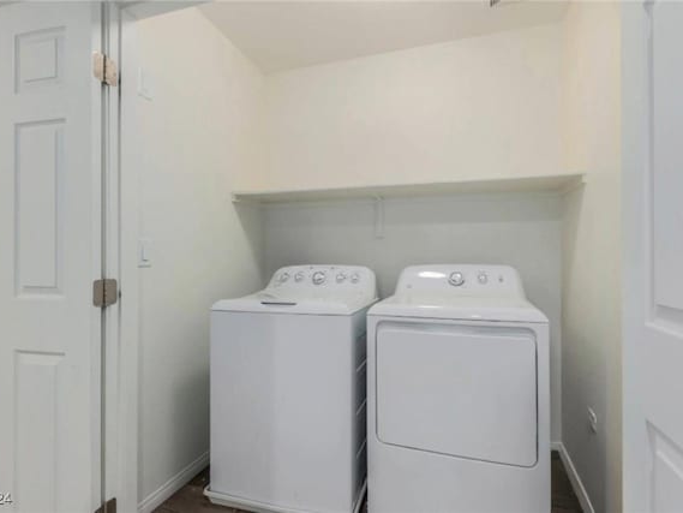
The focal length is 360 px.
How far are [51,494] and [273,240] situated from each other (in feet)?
5.80

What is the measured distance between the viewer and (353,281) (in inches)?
82.5

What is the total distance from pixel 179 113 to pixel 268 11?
0.76 meters

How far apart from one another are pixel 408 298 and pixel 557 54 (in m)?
1.66

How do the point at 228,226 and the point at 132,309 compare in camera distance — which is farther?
the point at 228,226

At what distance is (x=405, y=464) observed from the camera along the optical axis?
1.48 m

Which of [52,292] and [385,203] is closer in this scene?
[52,292]

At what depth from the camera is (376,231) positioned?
94.2 inches

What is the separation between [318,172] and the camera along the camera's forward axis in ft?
8.30

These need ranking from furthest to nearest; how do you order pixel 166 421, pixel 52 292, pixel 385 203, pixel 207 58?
pixel 385 203
pixel 207 58
pixel 166 421
pixel 52 292

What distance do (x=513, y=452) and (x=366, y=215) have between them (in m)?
1.52

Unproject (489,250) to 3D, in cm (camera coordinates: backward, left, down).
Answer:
(-222, -89, -4)

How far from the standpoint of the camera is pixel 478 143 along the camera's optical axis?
88.7 inches

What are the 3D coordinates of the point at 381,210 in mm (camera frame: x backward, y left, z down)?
(-2379, -256, -300)

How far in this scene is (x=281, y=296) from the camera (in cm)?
198

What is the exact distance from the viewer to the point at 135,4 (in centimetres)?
124

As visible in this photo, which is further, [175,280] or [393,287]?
[393,287]

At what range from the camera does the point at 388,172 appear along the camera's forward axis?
241cm

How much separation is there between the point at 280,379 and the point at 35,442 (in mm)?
866

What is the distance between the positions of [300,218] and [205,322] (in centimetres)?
98

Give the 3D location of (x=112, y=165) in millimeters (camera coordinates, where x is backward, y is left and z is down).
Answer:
(-1220, 797, -317)

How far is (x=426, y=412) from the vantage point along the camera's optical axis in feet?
4.80

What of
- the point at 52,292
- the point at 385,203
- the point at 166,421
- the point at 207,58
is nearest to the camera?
the point at 52,292
